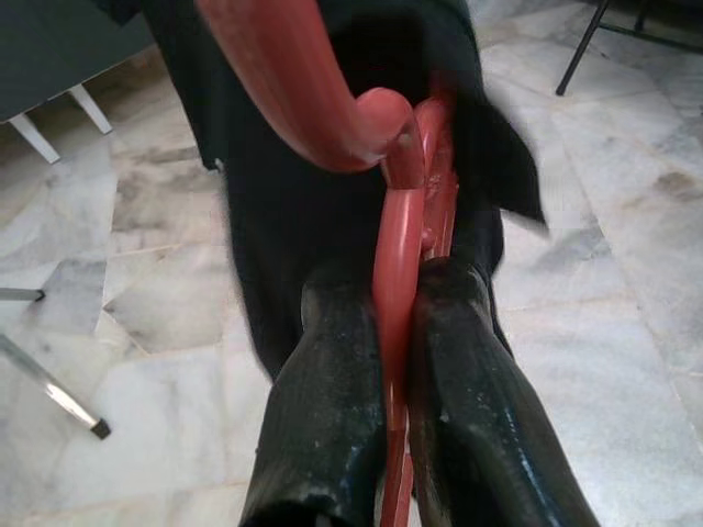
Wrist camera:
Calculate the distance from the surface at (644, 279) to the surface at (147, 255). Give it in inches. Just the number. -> 44.4
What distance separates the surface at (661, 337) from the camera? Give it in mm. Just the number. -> 815
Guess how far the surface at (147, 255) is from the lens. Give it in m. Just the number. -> 1.115
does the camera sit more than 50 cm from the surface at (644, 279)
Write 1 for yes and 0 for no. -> 1
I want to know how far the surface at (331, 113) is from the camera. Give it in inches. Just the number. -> 2.5
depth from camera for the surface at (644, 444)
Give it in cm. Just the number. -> 72.3
